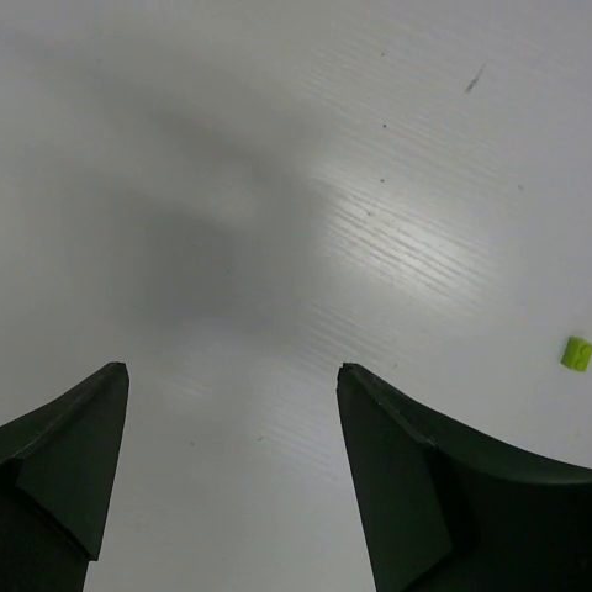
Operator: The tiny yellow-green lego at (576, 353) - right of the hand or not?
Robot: yes
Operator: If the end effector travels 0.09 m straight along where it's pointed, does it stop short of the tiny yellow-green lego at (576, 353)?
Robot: no
